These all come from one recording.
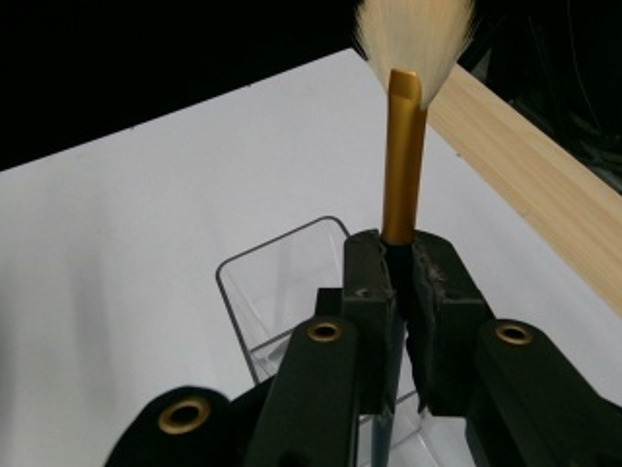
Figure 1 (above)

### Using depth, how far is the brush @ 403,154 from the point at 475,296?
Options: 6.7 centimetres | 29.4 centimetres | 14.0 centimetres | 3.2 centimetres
3.2 centimetres

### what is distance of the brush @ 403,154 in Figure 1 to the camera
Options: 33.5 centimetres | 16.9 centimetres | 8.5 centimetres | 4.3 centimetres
8.5 centimetres

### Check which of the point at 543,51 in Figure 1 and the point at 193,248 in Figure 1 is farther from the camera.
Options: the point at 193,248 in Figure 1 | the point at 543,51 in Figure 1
the point at 543,51 in Figure 1

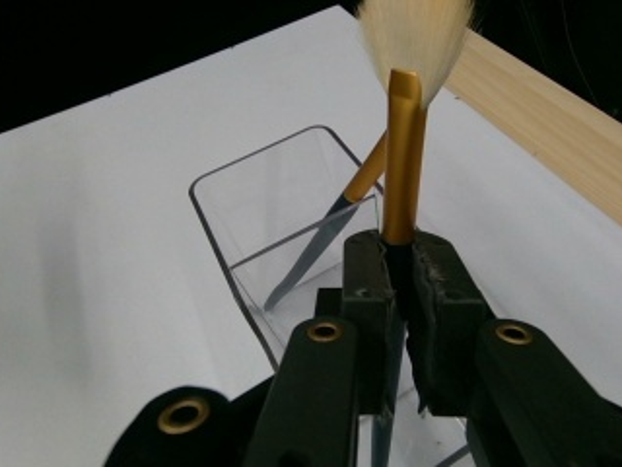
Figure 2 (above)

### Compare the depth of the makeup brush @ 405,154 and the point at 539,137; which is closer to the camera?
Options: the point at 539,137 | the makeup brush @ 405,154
the makeup brush @ 405,154

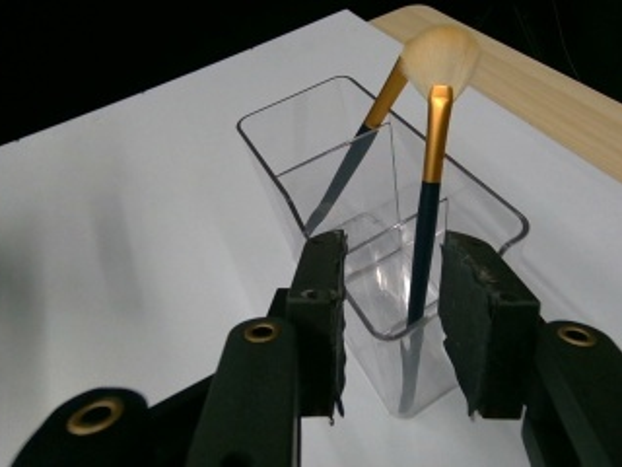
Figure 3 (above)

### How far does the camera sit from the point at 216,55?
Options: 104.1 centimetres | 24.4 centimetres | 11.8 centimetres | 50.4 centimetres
50.4 centimetres

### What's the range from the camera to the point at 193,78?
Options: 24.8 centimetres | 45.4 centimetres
45.4 centimetres

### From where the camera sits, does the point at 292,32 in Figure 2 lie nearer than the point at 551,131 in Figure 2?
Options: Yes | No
No

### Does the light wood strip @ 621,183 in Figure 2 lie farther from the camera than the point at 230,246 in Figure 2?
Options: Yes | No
Yes

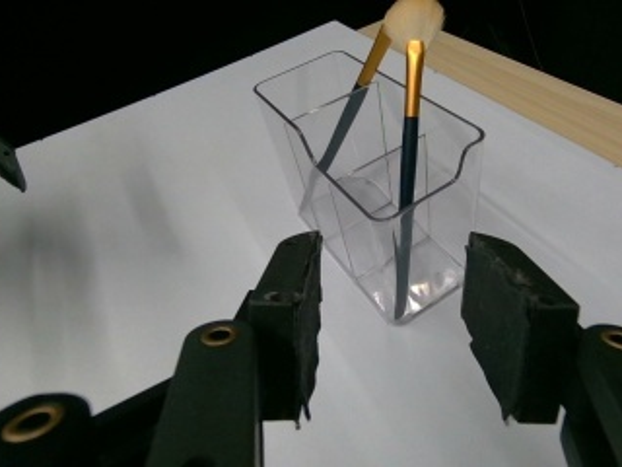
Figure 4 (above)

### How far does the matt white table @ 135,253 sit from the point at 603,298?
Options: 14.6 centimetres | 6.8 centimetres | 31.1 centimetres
31.1 centimetres

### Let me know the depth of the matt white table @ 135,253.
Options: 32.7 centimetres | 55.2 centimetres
32.7 centimetres

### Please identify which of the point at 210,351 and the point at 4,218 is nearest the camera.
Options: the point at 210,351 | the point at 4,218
the point at 210,351

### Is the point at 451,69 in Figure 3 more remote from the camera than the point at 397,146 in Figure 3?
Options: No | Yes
No

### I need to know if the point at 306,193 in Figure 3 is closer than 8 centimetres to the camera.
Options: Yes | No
No

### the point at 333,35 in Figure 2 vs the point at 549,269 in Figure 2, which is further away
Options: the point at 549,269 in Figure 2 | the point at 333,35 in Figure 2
the point at 333,35 in Figure 2

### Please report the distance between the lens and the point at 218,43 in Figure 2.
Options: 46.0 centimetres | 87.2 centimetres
46.0 centimetres

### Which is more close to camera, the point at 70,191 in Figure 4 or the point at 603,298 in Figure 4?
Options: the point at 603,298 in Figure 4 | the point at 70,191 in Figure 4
the point at 603,298 in Figure 4

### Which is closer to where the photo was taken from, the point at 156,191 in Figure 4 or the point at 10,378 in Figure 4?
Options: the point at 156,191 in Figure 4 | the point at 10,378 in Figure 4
the point at 10,378 in Figure 4

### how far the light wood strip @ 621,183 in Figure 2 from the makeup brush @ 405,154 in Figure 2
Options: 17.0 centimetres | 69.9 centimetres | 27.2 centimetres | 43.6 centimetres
27.2 centimetres

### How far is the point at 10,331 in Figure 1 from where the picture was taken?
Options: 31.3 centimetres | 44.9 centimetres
31.3 centimetres

